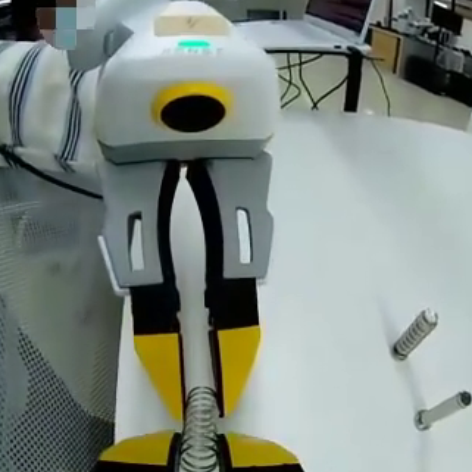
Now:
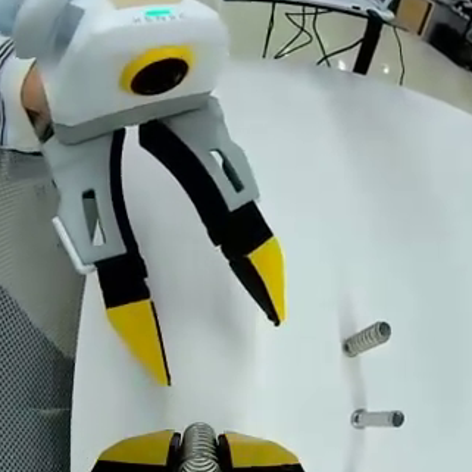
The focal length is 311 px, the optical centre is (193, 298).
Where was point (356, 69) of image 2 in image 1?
[346, 108]
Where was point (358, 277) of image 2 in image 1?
[390, 284]
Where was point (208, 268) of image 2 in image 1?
hidden
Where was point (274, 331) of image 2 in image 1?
[317, 342]
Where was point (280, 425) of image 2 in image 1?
[345, 439]
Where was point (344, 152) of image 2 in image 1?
[352, 178]
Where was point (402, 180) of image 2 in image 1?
[409, 193]
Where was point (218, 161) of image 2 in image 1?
moved
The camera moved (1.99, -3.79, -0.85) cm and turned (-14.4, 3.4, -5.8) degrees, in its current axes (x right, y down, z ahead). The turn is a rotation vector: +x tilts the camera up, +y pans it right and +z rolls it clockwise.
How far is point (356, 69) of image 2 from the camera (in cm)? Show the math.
Match in image 1: (346, 108)
Lens distortion: too large to triangulate
Estimated depth ≈ 50.4 cm
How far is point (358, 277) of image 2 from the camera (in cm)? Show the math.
Match in image 1: (390, 284)
Lens distortion: too large to triangulate
Estimated depth ≈ 25.8 cm
